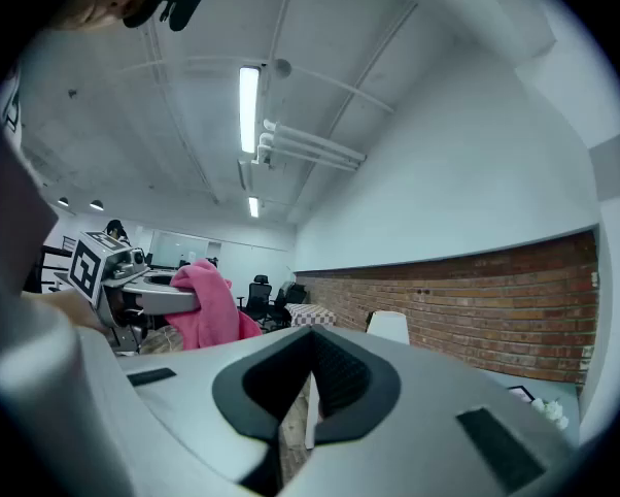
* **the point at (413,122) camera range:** 97 centimetres
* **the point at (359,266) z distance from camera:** 159 centimetres
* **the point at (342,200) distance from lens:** 219 centimetres
